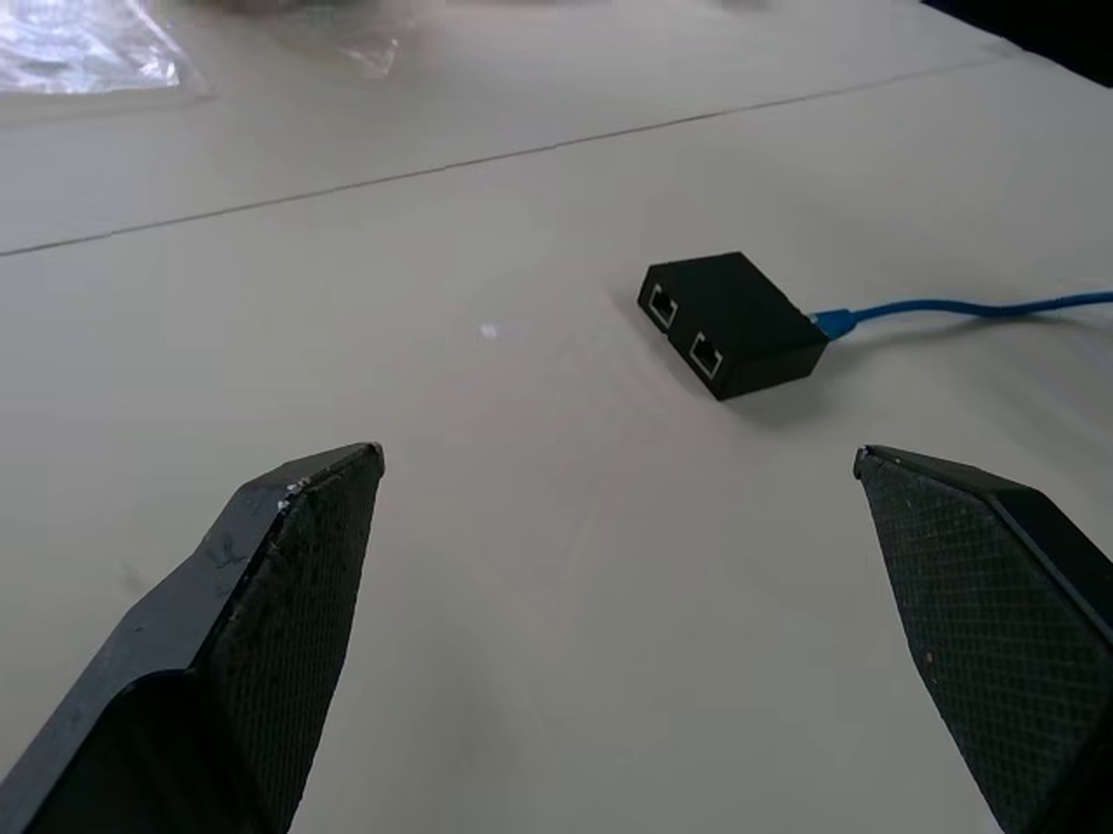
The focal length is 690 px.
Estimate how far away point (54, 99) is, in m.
0.300
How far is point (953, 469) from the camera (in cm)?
8.4
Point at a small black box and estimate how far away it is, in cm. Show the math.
Pixel: (724, 317)
Opposite edges: (667, 264), (785, 382)
Size in pixels = √((785 − 667)² + (382 − 264)²) = 167 px
Real size ≈ 6.1 cm
Depth = focal length × real size / size in pixels = 690 × 6.1 / 167 = 25.2 cm
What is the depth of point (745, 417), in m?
0.235
